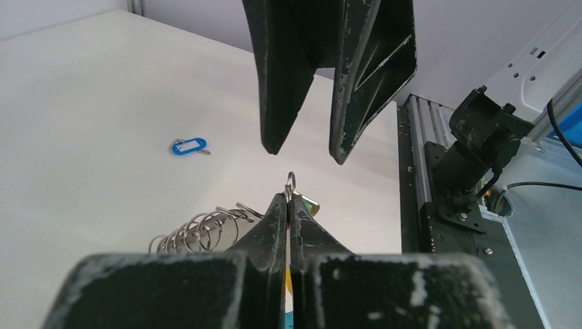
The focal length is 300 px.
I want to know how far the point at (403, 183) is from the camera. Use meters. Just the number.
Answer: 0.475
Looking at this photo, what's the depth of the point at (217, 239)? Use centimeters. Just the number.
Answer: 30.5
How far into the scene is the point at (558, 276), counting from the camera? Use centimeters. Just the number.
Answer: 38.4
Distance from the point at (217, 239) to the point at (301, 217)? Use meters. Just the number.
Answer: 0.219
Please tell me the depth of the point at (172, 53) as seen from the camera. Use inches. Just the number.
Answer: 23.6
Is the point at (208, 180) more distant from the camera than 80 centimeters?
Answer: No
